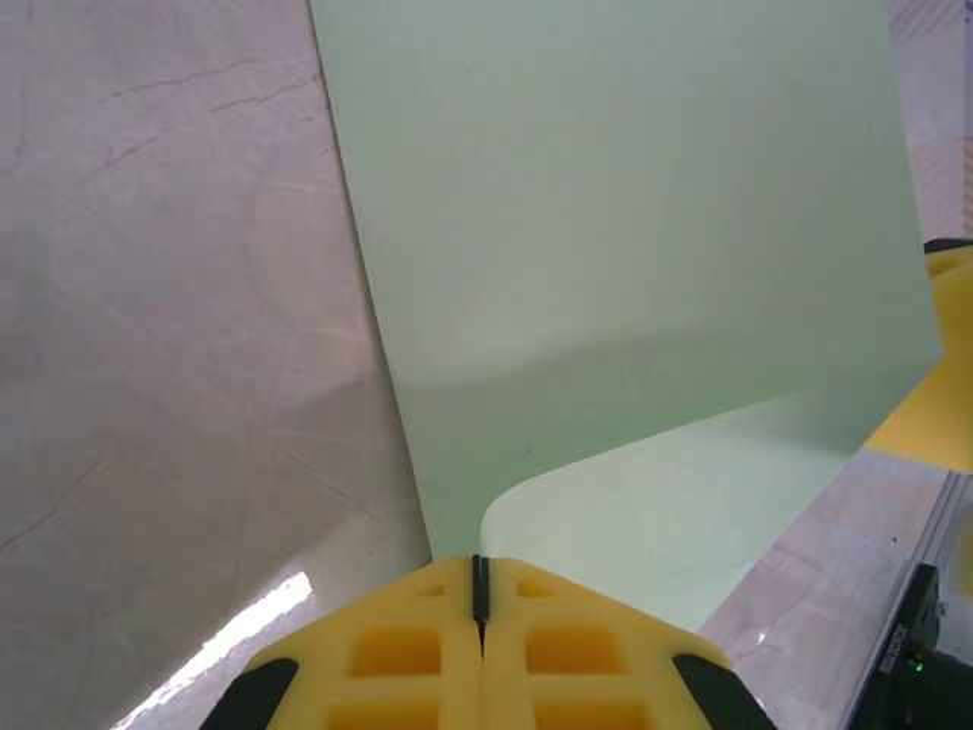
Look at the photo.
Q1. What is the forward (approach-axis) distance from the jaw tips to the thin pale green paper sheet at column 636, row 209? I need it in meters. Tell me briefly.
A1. 0.087 m.

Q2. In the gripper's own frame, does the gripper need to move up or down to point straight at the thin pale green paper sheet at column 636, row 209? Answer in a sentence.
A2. It's up.

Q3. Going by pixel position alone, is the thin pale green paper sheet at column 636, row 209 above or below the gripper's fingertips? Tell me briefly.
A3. In the picture, the thin pale green paper sheet at column 636, row 209 is above the gripper's fingertips.

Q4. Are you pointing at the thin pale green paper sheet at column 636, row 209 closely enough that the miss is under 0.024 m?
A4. nope

